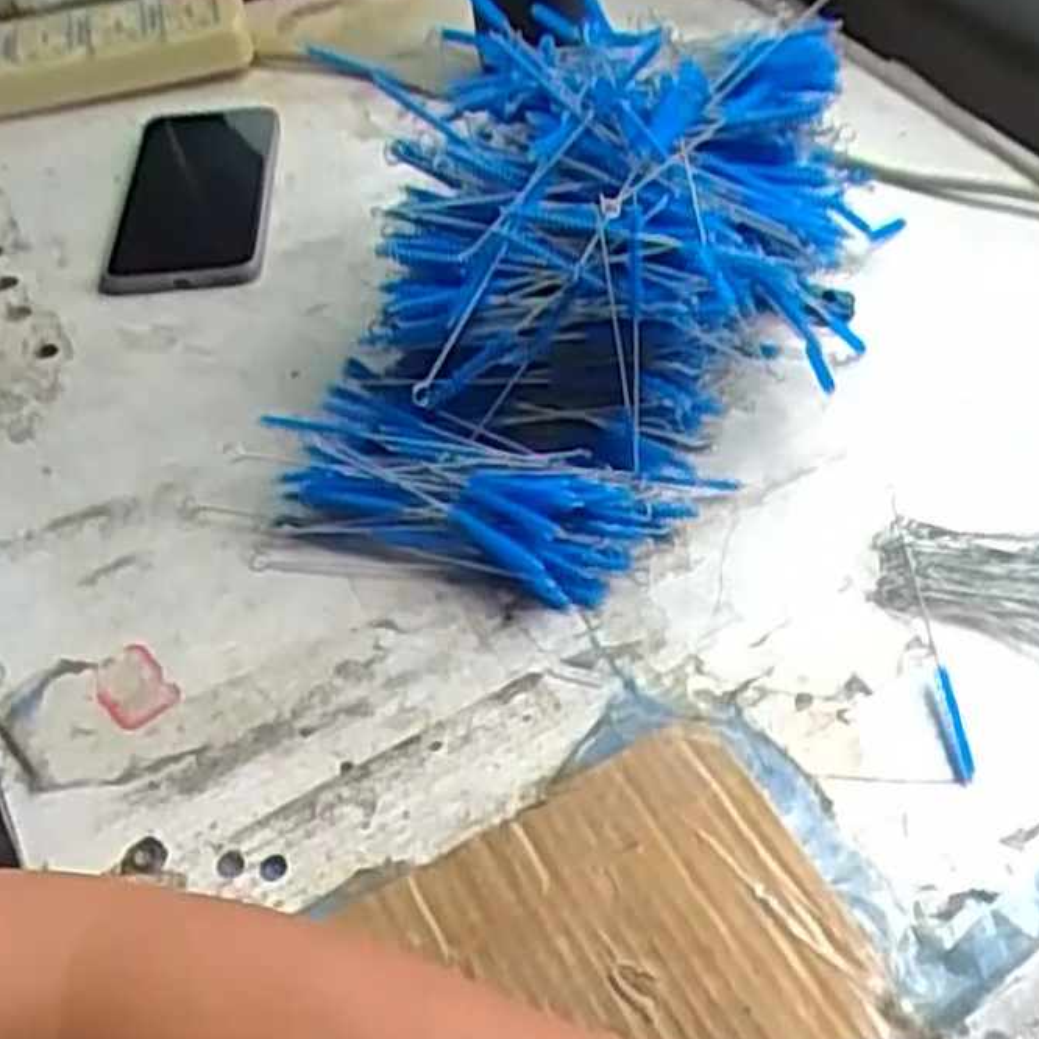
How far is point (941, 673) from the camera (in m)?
0.449
